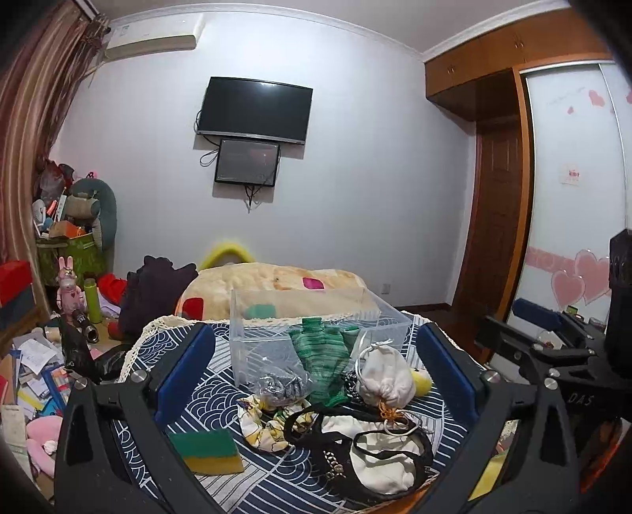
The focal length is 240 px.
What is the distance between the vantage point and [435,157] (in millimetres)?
1890

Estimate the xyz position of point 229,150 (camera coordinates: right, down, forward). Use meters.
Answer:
(-0.550, -0.665, 1.365)

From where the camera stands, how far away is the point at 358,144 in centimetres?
166.8

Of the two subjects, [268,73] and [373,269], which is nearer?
[268,73]

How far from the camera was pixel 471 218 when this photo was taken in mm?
2055

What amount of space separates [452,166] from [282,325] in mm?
2282

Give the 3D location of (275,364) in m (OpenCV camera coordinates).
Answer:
(-0.052, 0.136, 0.279)

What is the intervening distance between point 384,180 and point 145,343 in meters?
1.85

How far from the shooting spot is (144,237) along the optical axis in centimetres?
137.9

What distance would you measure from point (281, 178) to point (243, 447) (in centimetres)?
157.8

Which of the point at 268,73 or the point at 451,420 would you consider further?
the point at 268,73

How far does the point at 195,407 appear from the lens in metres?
0.22

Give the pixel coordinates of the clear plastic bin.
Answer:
(277, 316)

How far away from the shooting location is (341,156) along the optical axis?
165.5 centimetres

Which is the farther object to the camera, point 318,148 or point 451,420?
point 318,148

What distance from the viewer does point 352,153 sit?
167.2cm

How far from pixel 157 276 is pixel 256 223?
0.94m

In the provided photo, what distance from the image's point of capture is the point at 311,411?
0.620 feet
